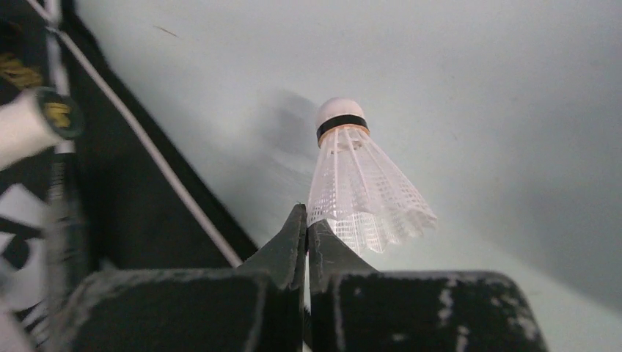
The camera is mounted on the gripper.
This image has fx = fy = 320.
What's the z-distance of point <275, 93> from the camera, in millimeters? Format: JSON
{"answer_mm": 222}

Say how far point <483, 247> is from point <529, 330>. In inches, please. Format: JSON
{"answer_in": 6.3}

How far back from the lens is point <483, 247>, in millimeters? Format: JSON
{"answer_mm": 171}

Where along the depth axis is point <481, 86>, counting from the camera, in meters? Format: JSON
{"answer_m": 0.203}

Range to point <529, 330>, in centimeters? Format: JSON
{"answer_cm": 3.1}

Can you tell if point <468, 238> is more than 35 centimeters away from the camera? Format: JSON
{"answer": false}

